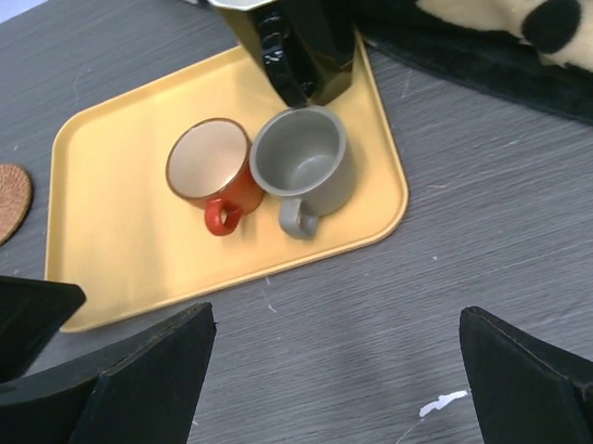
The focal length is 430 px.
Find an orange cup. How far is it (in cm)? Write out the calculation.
Location: (208, 167)
Edges: (183, 133), (254, 209)
Size in pixels = √((254 − 183)² + (209 − 133)²) = 104 px
Physical size ≈ 7.3 cm
Distance = focal length × physical size / size in pixels = 430 × 7.3 / 104 = 30.2 cm
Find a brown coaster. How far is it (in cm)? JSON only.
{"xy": [15, 183], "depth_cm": 41.1}
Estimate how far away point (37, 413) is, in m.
0.065
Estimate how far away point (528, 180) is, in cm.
28.4
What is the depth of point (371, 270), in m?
0.294
